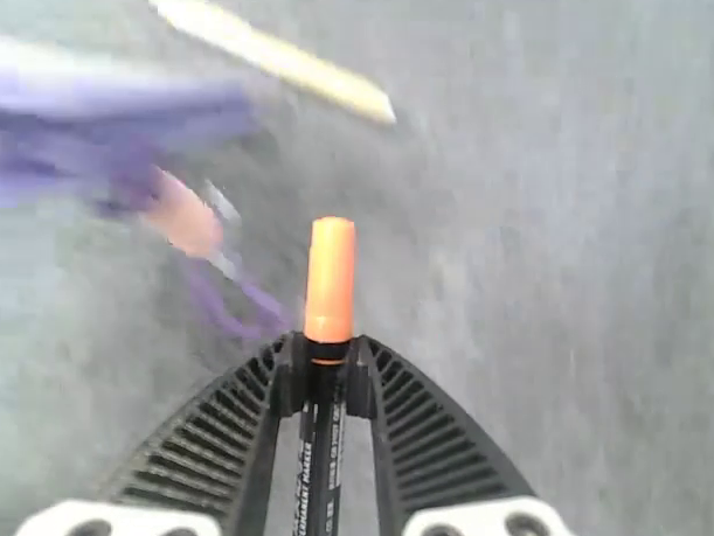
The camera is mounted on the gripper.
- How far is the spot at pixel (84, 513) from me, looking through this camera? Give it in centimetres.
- 7.0 centimetres
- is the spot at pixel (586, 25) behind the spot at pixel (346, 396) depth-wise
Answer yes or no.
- yes
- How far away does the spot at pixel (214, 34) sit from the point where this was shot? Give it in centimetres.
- 29.1 centimetres
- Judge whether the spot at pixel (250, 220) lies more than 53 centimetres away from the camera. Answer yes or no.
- no
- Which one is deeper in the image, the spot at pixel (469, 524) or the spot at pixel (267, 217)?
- the spot at pixel (267, 217)
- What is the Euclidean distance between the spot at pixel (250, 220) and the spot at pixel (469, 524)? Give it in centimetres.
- 21.9 centimetres
